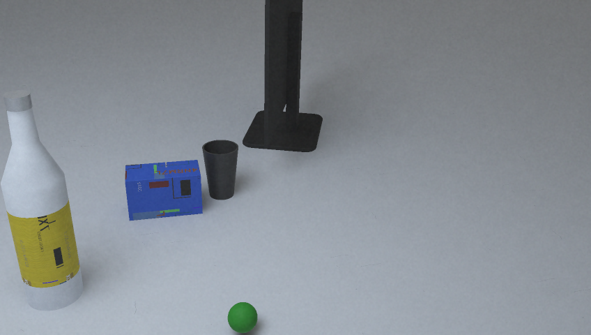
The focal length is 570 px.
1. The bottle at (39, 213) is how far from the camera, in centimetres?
72.4 centimetres
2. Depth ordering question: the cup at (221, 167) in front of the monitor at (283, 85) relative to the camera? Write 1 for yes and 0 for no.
1
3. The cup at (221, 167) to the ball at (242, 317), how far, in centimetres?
36.2 centimetres
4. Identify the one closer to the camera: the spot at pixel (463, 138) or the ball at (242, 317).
the ball at (242, 317)
